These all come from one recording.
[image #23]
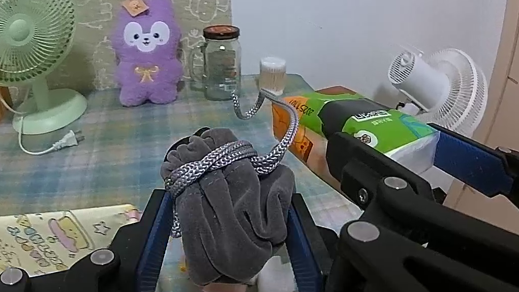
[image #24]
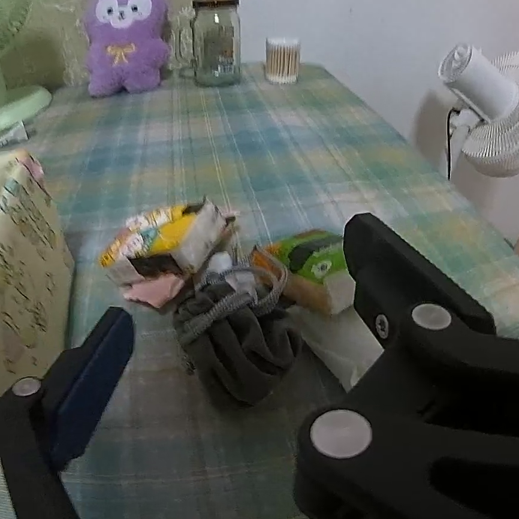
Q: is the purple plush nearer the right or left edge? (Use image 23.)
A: left
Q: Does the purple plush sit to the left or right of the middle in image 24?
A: left
